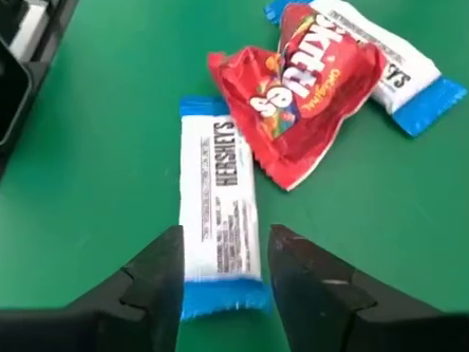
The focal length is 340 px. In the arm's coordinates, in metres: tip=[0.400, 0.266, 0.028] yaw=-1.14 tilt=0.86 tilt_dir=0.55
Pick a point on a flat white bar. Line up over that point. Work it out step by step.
Flat white bar: pixel (218, 198)
Going straight down, the gripper lands at: (229, 257)
Error right in the image: about -0.004 m
Error up in the image: about 0.023 m
Image right, in the arm's axes = (cos(yaw), sin(yaw)) = (cos(-1.14), sin(-1.14)) = (0.418, -0.909)
Image up, in the arm's axes = (-sin(yaw), cos(yaw)) = (0.909, 0.418)
Move = error right * image right + error up * image up = -0.004 * (0.418, -0.909) + 0.023 * (0.909, 0.418) = (0.019, 0.013) m
Goal = tip + move = (0.400, 0.266) + (0.019, 0.013) = (0.419, 0.279) m
Length of the move = sqrt(0.019^2 + 0.013^2) = 0.023 m
Lined up already (within 0.02 m)? 0.023 >= 0.02, so no
